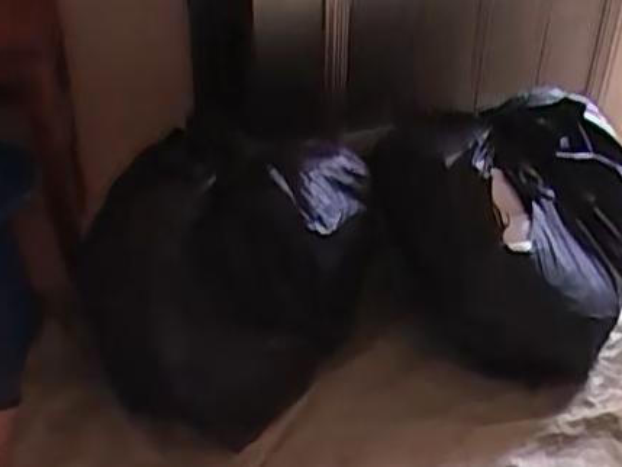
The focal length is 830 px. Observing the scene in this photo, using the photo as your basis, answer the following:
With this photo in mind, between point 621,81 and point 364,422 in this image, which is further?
point 621,81

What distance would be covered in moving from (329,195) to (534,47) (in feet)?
2.117

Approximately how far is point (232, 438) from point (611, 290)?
1.841 ft

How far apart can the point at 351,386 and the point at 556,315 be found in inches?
10.72

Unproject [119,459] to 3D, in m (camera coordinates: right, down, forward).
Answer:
(-0.225, 0.265, 0.971)

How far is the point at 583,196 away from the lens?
45.84 inches

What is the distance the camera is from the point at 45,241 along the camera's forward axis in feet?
3.208

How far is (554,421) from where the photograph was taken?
1.069 metres

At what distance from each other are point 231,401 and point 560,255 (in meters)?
0.461

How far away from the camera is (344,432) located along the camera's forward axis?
1.021m

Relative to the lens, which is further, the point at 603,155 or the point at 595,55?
the point at 595,55

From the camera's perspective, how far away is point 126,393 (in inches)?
38.10

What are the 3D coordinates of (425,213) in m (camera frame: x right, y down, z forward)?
(0.155, -0.026, 1.135)

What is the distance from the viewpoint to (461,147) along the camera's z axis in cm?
112.0

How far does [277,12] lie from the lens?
1.298 meters

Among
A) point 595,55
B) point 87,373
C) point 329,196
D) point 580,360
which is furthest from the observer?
point 595,55

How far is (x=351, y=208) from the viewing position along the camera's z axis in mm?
1048

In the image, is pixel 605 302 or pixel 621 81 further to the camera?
pixel 621 81

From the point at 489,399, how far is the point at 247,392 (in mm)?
321

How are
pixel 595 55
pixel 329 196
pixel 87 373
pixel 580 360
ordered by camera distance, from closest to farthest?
pixel 87 373 < pixel 329 196 < pixel 580 360 < pixel 595 55

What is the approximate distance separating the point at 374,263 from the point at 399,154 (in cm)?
15.6

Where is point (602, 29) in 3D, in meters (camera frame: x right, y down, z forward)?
(0.516, -0.361, 1.503)

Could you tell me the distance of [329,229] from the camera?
3.259 ft
